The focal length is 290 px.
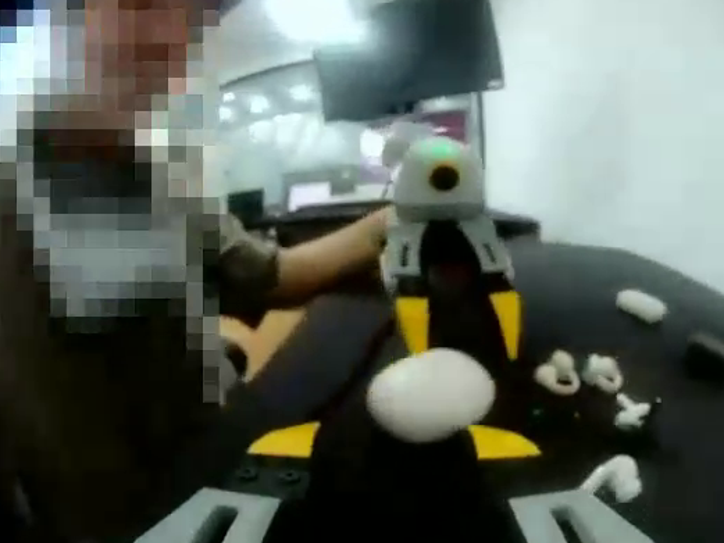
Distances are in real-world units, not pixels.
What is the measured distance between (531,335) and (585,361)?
5.6cm

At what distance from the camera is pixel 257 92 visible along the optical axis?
100.03 inches

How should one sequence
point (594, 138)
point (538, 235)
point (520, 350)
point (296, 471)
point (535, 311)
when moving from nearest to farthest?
point (296, 471) < point (520, 350) < point (535, 311) < point (594, 138) < point (538, 235)

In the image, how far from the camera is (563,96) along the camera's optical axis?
74.5 cm

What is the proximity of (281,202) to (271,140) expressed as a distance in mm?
645

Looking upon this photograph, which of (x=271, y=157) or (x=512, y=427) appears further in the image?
(x=271, y=157)

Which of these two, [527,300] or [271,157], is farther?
[271,157]

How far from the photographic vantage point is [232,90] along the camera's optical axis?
2566mm

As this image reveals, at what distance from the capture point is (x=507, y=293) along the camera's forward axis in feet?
0.604

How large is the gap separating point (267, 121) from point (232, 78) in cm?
82.2

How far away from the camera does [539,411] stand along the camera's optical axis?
4.89 inches

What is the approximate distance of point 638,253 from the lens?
50.8cm

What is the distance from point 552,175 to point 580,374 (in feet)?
3.789

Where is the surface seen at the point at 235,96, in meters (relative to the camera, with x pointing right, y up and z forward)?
(-1.417, 1.910, 2.580)

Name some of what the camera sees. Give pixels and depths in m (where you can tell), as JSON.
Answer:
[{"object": "white oval charging case", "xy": [431, 393], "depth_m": 0.115}, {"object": "wall screen", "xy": [414, 42], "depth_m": 0.626}, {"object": "small black case", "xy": [706, 350]}]

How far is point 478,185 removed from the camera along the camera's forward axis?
0.210 metres

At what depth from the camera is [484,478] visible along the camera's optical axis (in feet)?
0.206

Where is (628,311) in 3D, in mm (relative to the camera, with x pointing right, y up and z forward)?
(283, -37, 216)
